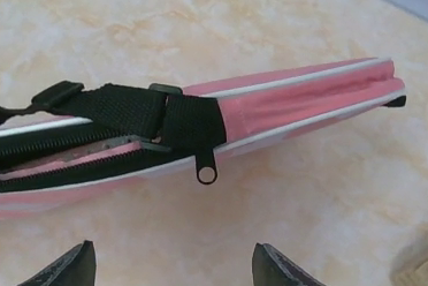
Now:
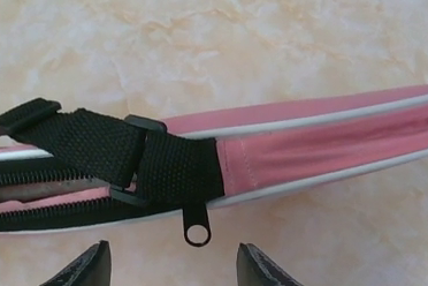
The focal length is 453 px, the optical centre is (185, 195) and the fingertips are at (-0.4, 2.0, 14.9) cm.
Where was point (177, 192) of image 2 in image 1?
[194, 139]
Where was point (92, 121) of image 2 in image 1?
[120, 91]
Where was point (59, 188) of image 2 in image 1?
[96, 147]
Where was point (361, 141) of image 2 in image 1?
[321, 96]
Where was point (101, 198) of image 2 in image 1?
[133, 151]
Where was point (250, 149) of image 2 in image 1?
[243, 104]
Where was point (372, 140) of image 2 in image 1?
[328, 95]
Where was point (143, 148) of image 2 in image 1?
[165, 107]
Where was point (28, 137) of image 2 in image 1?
[65, 109]
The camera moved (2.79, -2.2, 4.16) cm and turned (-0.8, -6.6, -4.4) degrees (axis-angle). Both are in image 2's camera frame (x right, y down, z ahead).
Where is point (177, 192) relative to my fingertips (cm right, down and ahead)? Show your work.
Same point in image 1: (194, 139)
Lens distortion: small
With the camera's turn undone = (194, 139) rotated by (0.8, 6.6, 4.4) degrees = (251, 135)
Shift in x = 251 - 177 = 74 px
Pixels from centre = 251 - 185 = 66 px
Depth = (focal length * move right - pixels from centre * move ahead) / shift = (453 * 2.79 - 66 * 4.16) / 74 = (1263.87 - 274.56) / 74 = 989.31 / 74 = 13.4 cm
Right of the camera = (x - centre x) * depth / focal length = (177 - 185) * 13.4 / 453 = -0.2 cm
Down from the camera = (y - centre y) * depth / focal length = (192 - 195) * 13.4 / 453 = -0.1 cm
From the fingertips = (right, down, depth) - fingertips = (-0.2, -0.1, 13.4) - (-0.4, 2.0, 14.9) = (0.2, -2.1, -1.5) cm
Between the fingers? no
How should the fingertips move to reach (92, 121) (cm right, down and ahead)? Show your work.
Same point in image 1: (120, 91)
Lens distortion: small
With the camera's turn undone = (120, 91) rotated by (0.8, 6.6, 4.4) degrees = (181, 83)
Shift in x = 181 - 92 = 89 px
Pixels from centre = 181 - 185 = -4 px
Depth = (focal length * move right - pixels from centre * move ahead) / shift = (453 * 2.79 - (-4) * 4.16) / 89 = (1263.87 - (-16.64)) / 89 = 1280.51 / 89 = 14.4 cm
Right of the camera = (x - centre x) * depth / focal length = (92 - 185) * 14.4 / 453 = -3.0 cm
Down from the camera = (y - centre y) * depth / focal length = (121 - 195) * 14.4 / 453 = -2.4 cm
From the fingertips = (right, down, depth) - fingertips = (-3.0, -2.4, 14.4) - (-0.4, 2.0, 14.9) = (-2.6, -4.4, -0.5) cm
Between the fingers? no
